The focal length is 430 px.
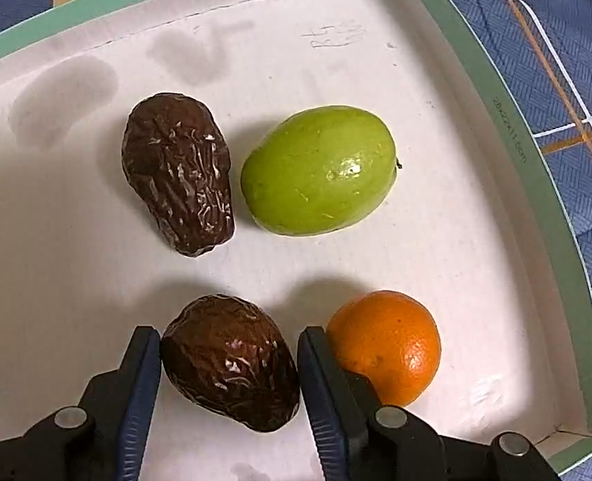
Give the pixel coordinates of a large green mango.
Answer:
[319,180]

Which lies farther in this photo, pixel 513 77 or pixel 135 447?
pixel 513 77

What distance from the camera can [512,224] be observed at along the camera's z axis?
150 mm

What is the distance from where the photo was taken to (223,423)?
0.437ft

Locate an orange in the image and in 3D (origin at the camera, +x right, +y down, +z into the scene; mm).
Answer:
[386, 346], at (25, 28, 111)

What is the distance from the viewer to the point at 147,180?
131 mm

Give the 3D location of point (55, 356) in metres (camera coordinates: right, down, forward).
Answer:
(-0.090, 0.046, 0.138)

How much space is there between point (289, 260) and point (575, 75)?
17.8cm

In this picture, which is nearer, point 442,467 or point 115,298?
point 442,467

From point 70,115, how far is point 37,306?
0.290 feet

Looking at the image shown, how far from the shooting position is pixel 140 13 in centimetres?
17.3

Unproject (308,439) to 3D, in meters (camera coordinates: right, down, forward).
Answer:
(0.006, 0.067, 0.132)

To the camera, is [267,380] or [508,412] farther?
[508,412]

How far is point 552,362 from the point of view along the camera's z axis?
13.5cm

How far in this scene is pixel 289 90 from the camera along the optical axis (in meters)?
0.168

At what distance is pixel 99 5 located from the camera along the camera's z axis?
0.532ft

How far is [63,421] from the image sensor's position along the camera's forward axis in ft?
0.222

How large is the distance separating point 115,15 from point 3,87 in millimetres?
74

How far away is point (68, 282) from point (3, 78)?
0.407ft
